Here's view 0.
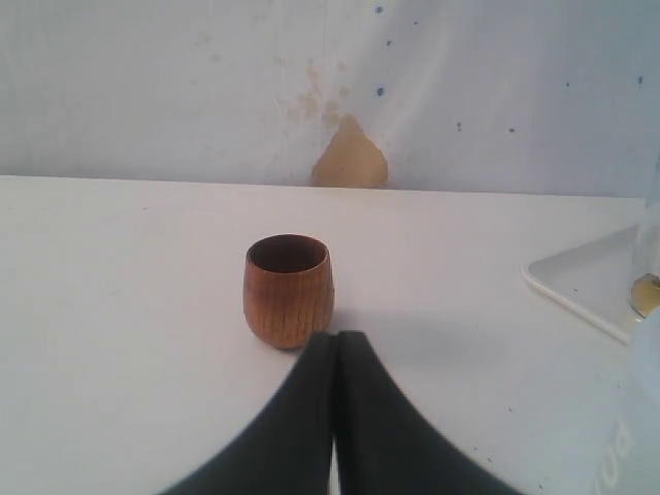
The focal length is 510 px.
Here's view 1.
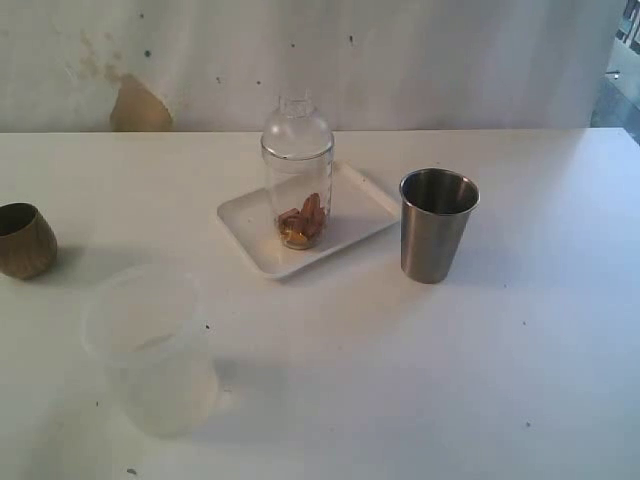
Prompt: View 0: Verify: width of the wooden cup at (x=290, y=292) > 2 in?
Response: yes

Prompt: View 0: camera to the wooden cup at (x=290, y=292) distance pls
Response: 14.8 in

